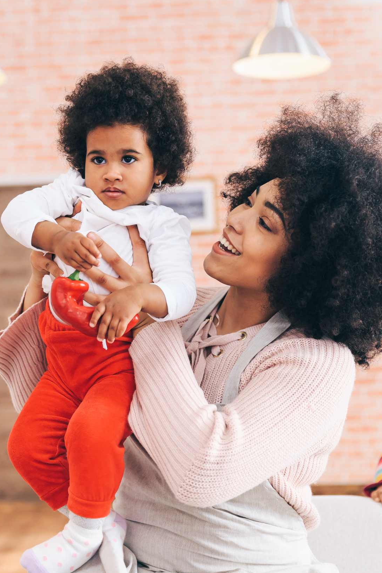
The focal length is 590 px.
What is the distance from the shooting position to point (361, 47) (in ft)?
14.2

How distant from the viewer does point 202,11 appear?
435cm

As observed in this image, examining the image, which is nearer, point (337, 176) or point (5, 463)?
point (337, 176)

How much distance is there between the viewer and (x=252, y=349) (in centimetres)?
127

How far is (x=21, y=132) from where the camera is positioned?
4.44 metres

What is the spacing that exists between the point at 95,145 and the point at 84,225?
0.20 m

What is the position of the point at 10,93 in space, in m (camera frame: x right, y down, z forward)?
(-1.37, -1.47, 4.44)

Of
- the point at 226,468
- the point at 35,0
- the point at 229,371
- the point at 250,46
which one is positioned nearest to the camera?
the point at 226,468

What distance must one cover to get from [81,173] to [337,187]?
0.63 m

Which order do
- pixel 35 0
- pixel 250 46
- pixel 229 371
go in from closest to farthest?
pixel 229 371
pixel 250 46
pixel 35 0

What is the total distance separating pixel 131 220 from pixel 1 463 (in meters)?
3.74

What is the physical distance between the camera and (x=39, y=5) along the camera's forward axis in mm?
4383

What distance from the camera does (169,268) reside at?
130 centimetres

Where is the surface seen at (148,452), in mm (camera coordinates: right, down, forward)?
(-86, 335, 1203)

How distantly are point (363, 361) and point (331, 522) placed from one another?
0.51 m

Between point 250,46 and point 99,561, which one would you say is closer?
point 99,561

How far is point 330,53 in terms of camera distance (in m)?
4.34

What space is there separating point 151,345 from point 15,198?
1.55 ft

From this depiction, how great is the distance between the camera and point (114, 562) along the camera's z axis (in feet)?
3.74

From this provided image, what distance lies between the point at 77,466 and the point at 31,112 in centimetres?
384

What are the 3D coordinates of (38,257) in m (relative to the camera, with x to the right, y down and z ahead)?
(-0.35, -0.07, 1.35)

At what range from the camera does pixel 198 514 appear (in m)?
1.16
